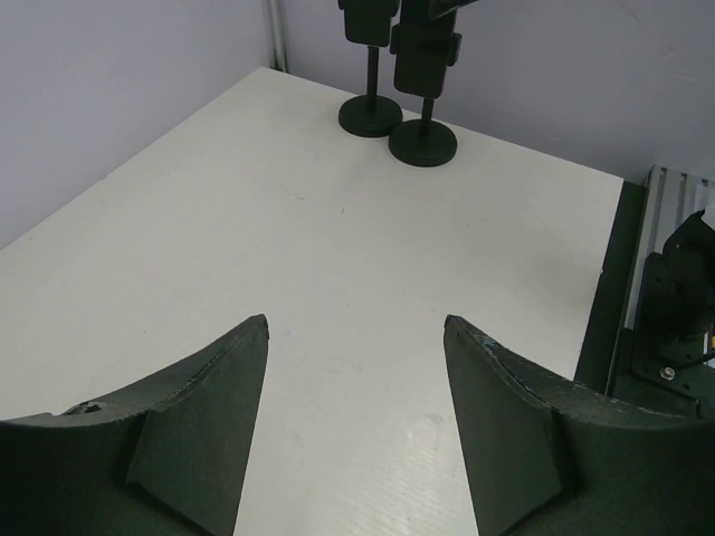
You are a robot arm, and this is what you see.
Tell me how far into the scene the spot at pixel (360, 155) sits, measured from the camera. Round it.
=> 70 cm, roughly.
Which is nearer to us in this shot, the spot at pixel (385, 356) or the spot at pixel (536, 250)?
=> The spot at pixel (385, 356) is closer.
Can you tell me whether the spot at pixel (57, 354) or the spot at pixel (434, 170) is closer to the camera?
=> The spot at pixel (57, 354) is closest.
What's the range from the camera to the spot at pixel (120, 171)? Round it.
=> It's roughly 66 cm from the lens.
